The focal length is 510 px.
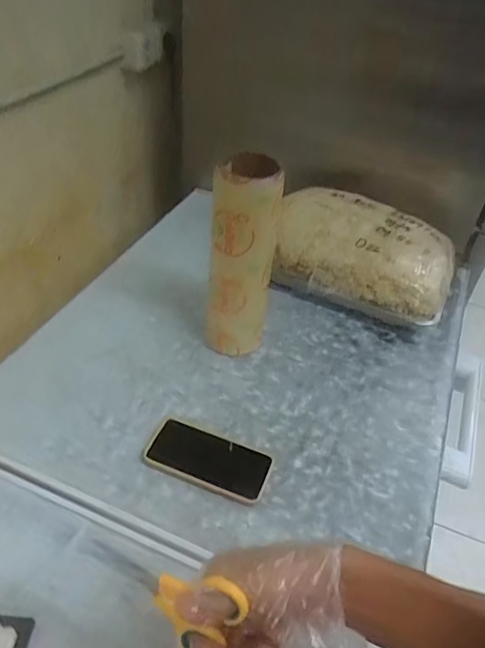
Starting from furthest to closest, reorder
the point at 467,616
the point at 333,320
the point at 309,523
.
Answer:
the point at 333,320
the point at 309,523
the point at 467,616

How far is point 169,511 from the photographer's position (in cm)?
64.1

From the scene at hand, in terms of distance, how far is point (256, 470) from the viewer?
68.3 cm

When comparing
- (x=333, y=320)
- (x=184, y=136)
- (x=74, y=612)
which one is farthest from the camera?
(x=184, y=136)

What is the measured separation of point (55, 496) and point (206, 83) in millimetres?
1054

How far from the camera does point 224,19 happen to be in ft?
3.412

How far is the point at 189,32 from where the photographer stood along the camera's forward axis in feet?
3.808

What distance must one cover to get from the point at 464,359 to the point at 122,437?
23.79 inches

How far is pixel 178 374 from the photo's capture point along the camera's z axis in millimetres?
809

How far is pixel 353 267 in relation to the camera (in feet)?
2.971

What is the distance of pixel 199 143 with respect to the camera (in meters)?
1.391

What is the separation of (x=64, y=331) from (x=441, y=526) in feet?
4.196

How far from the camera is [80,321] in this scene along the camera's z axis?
2.818 feet

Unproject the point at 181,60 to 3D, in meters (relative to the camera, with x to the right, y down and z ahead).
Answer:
(-0.149, -0.644, 1.255)

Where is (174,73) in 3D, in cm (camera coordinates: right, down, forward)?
(-17.1, -62.8, 128.3)

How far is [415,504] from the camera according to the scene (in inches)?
27.03

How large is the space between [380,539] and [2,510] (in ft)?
1.538

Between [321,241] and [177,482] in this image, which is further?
[321,241]

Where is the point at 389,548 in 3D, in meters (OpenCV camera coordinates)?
(0.181, 0.276, 0.631)

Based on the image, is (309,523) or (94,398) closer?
(309,523)

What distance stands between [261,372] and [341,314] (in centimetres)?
21.7

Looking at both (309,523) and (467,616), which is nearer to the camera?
(467,616)
